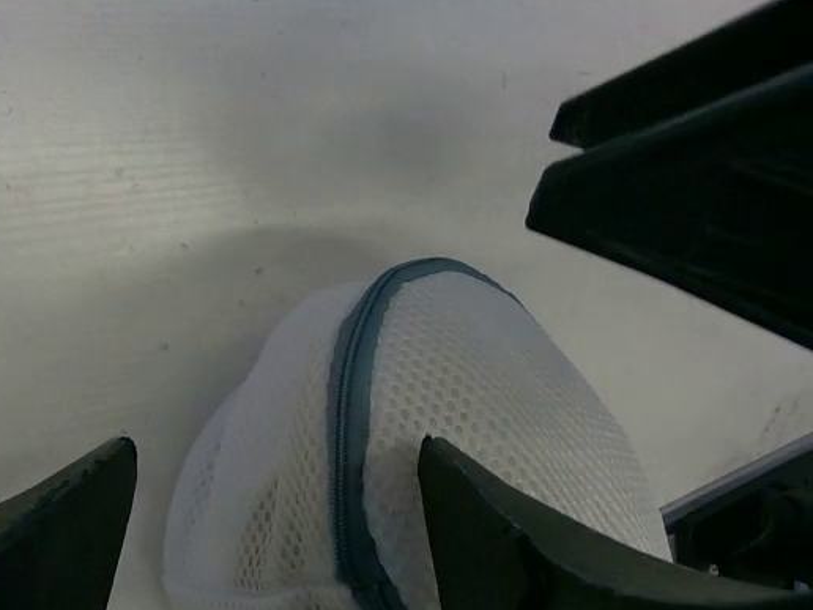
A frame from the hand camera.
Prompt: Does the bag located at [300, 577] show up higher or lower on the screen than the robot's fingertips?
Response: lower

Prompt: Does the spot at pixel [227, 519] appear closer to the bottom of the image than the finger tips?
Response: yes

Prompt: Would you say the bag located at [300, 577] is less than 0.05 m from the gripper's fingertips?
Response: yes

